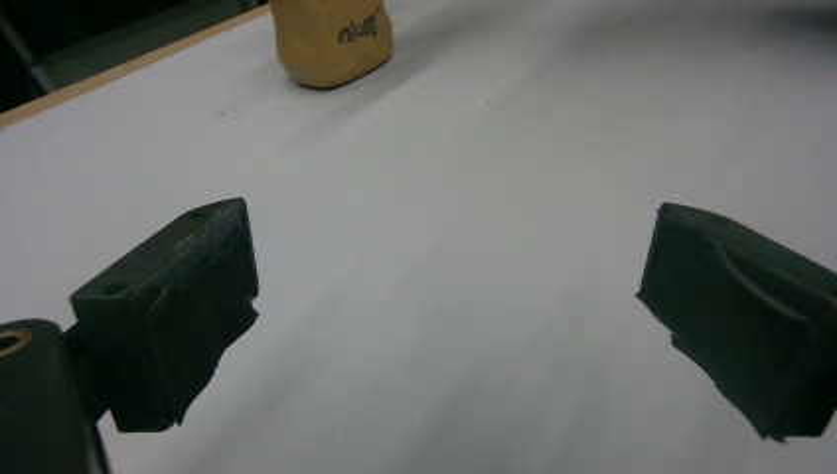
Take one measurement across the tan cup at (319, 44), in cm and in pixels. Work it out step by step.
Actual span ≈ 7.9 cm
Opposite edges: (277, 44), (391, 44)
Span in pixels = 391 − 277 = 114 px
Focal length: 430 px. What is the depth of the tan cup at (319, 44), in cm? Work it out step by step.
Distance from the camera = focal length × actual span / span in pixels = 430 × 7.9 / 114 = 29.8 cm
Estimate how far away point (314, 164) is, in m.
0.238
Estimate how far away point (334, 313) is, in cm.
16.6
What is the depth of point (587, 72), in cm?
28.1
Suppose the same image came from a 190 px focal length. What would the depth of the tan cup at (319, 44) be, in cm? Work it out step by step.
Distance from the camera = focal length × actual span / span in pixels = 190 × 7.9 / 114 = 13.2 cm
